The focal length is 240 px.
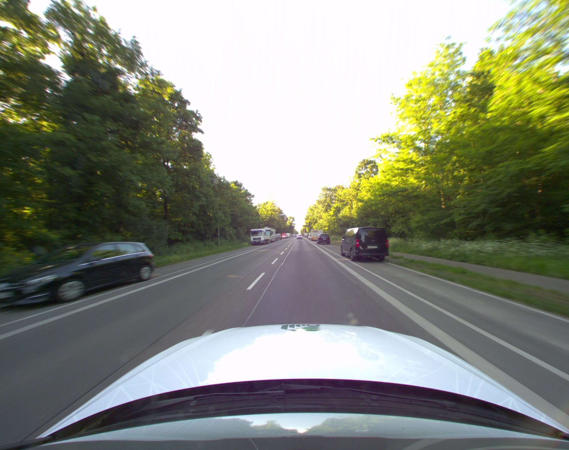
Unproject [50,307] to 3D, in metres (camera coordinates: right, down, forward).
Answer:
(-5.65, 1.99, 6.06)

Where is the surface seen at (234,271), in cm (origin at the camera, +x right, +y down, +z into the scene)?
(-217, 200, 1058)

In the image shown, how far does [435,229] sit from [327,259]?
10.0 metres

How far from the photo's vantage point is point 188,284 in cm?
803

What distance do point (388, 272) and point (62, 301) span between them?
33.6ft

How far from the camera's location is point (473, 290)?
6051 millimetres

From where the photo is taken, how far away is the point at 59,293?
6.36 m

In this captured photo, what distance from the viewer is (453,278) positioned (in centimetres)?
751

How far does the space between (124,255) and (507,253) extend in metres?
15.5

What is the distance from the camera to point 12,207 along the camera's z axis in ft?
40.1

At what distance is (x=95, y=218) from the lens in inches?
659

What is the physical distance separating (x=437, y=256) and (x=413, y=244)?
353cm

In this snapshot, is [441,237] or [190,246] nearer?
[441,237]

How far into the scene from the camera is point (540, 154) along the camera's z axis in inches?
402

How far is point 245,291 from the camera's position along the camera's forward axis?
21.4ft

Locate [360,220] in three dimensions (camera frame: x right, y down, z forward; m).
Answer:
(11.64, -0.60, 35.88)

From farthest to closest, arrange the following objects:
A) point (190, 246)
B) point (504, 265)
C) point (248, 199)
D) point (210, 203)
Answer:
point (248, 199) → point (210, 203) → point (190, 246) → point (504, 265)

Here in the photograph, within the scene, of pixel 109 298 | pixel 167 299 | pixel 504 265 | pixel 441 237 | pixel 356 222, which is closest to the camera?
pixel 167 299

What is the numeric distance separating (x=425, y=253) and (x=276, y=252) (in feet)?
36.8

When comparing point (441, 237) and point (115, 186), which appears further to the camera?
point (441, 237)

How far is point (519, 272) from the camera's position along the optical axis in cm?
858

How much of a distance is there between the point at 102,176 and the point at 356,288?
16563 millimetres
